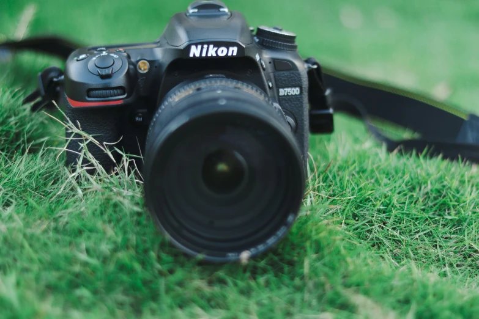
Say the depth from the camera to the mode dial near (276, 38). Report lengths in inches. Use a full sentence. In camera coordinates, the mode dial near (276, 38) has a depth of 18.5 inches.
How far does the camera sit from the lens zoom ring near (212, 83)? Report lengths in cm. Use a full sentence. From where the picture was taken, the lens zoom ring near (212, 83) is about 41.7 centimetres away.
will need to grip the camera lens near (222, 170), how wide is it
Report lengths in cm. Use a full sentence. Width-wise, the camera lens near (222, 170) comes in at 8.6 centimetres.
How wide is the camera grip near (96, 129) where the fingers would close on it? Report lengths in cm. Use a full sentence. A gripper closing on the camera grip near (96, 129) needs an opening of about 4.2 centimetres.
